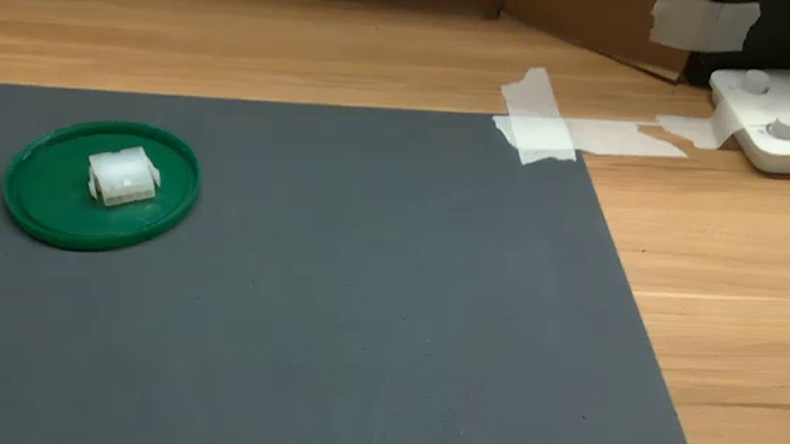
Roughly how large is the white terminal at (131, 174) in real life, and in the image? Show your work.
Actual span ≈ 3.1 cm
Edge pixels: (87, 182), (156, 170)
Span in the image = √((156 - 87)² + (182 - 170)²) = 70 px
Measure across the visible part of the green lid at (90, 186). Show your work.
Actual span ≈ 8.7 cm
Edge pixels: (5, 195), (198, 175)
Span in the image = √((198 - 5)² + (195 - 175)²) = 194 px
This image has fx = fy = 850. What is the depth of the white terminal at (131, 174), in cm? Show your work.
Depth = focal length × actual span / span in the image = 850 × 3.1 / 70 = 37.6 cm
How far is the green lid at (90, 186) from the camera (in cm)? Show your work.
Depth = focal length × actual span / span in the image = 850 × 8.7 / 194 = 38.1 cm
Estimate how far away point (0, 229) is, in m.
0.38
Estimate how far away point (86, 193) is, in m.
0.40
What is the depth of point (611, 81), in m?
0.52
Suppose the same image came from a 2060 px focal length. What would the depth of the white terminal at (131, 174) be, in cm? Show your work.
Depth = focal length × actual span / span in the image = 2060 × 3.1 / 70 = 91.2 cm
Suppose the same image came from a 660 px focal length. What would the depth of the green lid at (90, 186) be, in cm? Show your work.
Depth = focal length × actual span / span in the image = 660 × 8.7 / 194 = 29.6 cm
